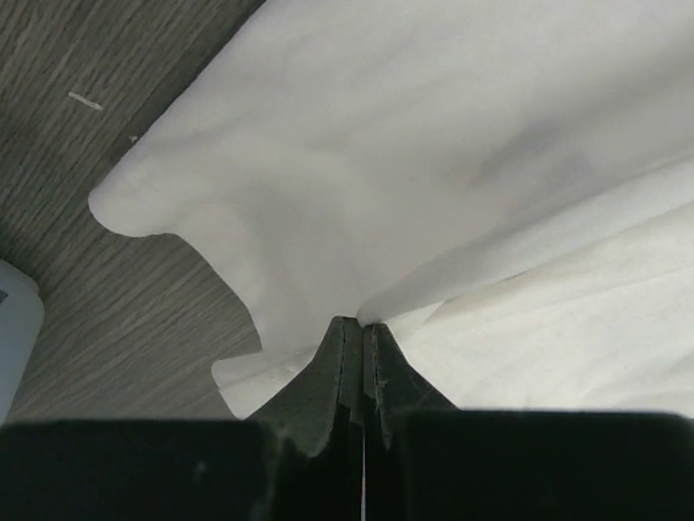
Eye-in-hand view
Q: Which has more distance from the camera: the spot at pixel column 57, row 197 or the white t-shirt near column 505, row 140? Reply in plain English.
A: The spot at pixel column 57, row 197 is the farther one.
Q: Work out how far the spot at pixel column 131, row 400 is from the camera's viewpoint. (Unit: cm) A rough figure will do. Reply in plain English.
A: Estimated at 29 centimetres.
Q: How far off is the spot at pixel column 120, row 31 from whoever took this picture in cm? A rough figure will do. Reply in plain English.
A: Looks like 16 centimetres.
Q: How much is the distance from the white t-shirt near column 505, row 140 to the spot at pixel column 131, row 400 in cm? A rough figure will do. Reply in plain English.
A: roughly 24 centimetres
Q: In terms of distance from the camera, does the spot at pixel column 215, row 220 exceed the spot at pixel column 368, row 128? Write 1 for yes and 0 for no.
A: 1
